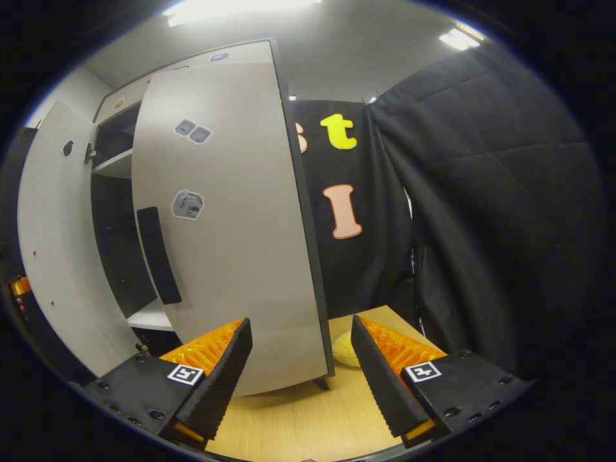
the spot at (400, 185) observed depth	1.02 m.
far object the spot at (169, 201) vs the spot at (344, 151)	The spot at (344, 151).
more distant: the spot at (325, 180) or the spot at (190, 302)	The spot at (325, 180).
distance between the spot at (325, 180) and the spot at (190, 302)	0.88 m.
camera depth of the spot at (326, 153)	1.02 m.
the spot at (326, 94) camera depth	1.10 m.
